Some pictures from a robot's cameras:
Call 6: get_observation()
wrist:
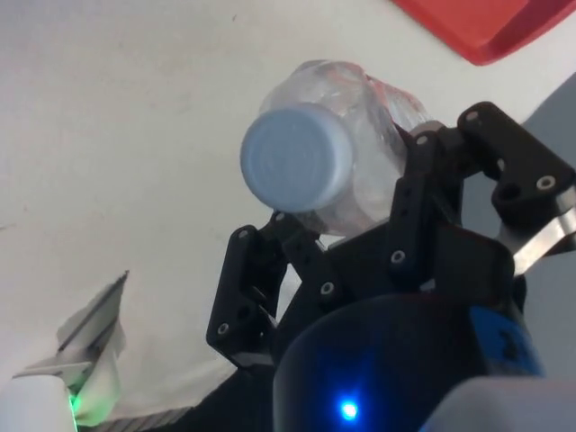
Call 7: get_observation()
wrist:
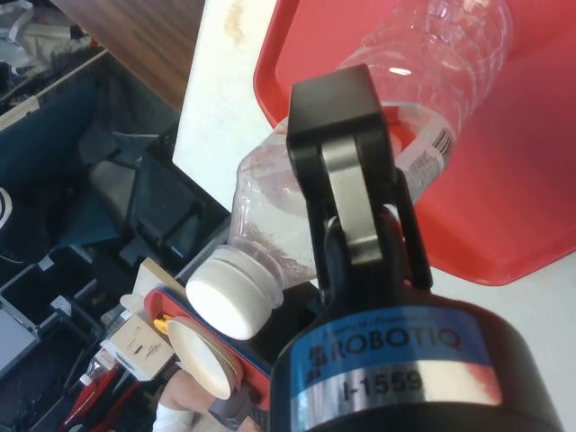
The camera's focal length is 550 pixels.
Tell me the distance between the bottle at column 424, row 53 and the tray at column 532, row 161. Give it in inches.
The distance is about 6.3 inches.
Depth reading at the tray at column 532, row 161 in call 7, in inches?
Close to 13.8 inches.
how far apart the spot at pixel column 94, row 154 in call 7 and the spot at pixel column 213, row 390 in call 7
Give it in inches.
Roughly 64.8 inches in a straight line.
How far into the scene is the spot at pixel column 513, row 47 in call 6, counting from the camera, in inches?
About 21.6 inches from the camera.
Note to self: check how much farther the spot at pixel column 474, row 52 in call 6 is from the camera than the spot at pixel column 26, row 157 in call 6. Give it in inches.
5.9 inches behind.
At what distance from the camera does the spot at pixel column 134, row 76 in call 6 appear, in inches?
That's 15.2 inches.
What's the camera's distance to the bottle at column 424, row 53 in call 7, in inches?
Close to 9.1 inches.
